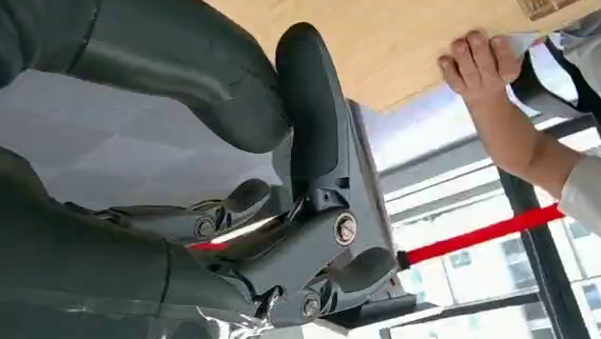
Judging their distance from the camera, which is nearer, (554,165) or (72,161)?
(554,165)

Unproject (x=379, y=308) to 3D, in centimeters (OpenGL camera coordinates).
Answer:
(20.0, -35.4, -117.3)

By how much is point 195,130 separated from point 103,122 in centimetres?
42.6

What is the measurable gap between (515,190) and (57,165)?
296.1 cm

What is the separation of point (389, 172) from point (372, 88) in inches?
125.41

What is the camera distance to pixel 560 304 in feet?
9.331

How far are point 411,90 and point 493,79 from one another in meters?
0.104

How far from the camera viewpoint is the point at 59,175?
246.6cm

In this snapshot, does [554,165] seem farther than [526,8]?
Yes

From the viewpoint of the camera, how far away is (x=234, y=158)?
269.8 centimetres

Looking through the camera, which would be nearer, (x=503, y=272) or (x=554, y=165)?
(x=554, y=165)

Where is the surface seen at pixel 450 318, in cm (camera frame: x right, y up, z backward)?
(117.9, -116.7, -359.4)

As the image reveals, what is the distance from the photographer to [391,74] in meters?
0.545

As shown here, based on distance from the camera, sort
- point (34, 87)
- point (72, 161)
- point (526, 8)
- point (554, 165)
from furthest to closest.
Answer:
1. point (72, 161)
2. point (34, 87)
3. point (554, 165)
4. point (526, 8)

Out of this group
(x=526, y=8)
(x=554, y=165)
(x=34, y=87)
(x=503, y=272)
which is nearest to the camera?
(x=526, y=8)

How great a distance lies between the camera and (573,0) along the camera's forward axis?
454 mm

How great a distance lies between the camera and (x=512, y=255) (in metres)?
3.503

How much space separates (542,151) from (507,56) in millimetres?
295

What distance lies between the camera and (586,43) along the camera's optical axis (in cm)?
82.0

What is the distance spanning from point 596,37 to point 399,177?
113.94 inches

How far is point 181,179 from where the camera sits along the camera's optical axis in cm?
285.2

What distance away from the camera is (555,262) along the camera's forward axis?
2947mm

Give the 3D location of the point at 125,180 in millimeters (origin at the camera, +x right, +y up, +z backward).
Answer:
(-1022, -62, -2704)
